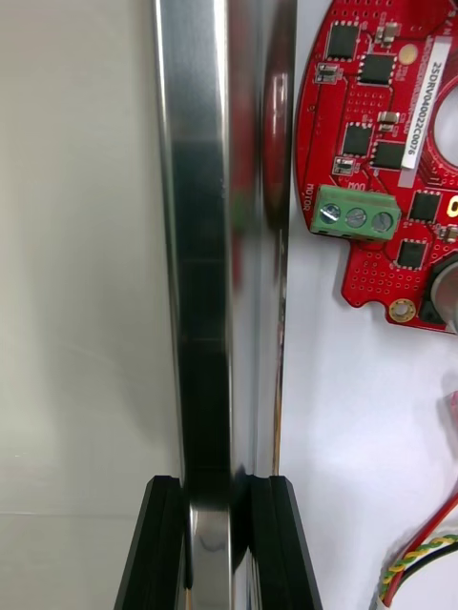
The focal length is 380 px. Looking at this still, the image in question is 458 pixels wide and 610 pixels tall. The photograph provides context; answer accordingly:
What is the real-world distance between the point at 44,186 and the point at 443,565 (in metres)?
0.384

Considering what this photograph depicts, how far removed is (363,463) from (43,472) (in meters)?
0.237

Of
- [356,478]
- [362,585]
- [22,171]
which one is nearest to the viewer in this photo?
[22,171]

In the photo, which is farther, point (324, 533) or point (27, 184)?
point (324, 533)

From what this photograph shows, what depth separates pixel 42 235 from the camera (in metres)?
0.230

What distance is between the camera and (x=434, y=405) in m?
0.260

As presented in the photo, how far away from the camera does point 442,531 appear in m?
0.276

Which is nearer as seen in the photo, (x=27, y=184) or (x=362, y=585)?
(x=27, y=184)

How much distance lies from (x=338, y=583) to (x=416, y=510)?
95 mm

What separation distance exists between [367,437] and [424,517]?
0.085 metres

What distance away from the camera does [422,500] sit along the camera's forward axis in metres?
0.281

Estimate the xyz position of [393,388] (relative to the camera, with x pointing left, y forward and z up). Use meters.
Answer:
(-0.119, 0.258, -0.058)

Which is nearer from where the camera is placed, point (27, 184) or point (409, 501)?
point (27, 184)

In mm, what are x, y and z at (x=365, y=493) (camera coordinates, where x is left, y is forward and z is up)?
(-110, 283, -143)

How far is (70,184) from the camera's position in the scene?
0.729ft

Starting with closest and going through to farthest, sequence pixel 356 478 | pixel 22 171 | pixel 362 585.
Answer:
pixel 22 171, pixel 356 478, pixel 362 585

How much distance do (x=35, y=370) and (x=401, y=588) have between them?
0.318 meters

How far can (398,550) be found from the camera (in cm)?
29.7

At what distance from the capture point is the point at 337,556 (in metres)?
0.301

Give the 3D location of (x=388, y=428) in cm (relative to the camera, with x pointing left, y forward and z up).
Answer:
(-12.0, 26.7, -8.8)

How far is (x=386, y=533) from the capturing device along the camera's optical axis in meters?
0.292

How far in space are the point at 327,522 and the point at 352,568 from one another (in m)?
0.052

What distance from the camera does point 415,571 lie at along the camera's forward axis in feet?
0.918
